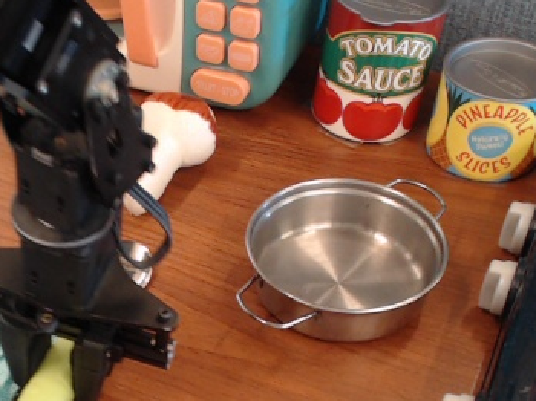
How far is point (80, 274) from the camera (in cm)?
37.7
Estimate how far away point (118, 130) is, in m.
0.34
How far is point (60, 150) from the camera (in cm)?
34.0
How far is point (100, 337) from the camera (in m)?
0.40
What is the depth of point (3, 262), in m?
0.41
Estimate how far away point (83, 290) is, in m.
0.39
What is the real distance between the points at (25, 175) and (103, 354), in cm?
9.1
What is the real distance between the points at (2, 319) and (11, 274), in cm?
2.0
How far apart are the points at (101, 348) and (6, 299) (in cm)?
4.9
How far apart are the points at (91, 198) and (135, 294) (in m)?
0.06
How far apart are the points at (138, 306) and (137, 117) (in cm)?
8.2
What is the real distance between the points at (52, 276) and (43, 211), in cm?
3.4
